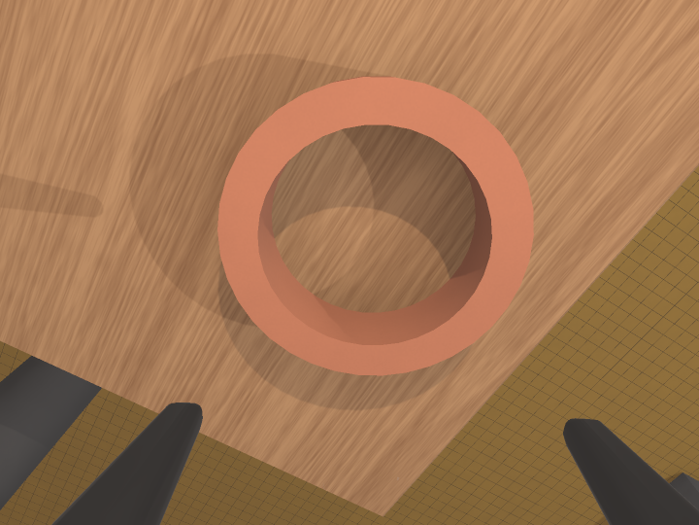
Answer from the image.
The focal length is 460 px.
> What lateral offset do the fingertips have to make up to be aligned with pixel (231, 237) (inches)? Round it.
2in left
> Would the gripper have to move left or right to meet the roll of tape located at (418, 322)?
right
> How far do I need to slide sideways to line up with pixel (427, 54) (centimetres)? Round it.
2cm right
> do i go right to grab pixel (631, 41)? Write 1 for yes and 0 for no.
1
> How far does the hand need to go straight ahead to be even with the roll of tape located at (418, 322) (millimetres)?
74mm
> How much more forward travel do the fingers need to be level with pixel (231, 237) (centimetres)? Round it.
7cm
